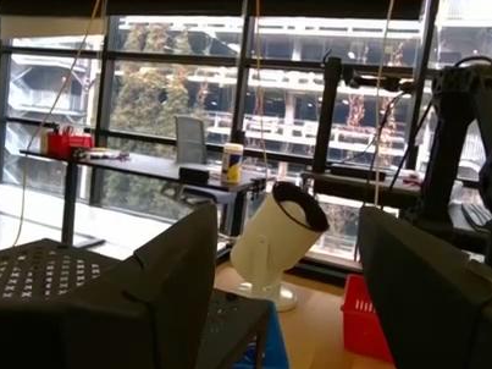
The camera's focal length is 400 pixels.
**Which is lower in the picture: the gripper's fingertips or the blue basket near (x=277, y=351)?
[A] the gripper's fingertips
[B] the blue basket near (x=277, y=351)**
[B] the blue basket near (x=277, y=351)

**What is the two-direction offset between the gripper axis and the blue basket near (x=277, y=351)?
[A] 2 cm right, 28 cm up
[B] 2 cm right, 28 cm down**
[B] 2 cm right, 28 cm down

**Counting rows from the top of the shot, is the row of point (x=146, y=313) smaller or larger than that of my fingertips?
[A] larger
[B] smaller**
[A] larger

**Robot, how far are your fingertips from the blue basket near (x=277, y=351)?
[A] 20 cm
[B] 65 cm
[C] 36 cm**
[C] 36 cm

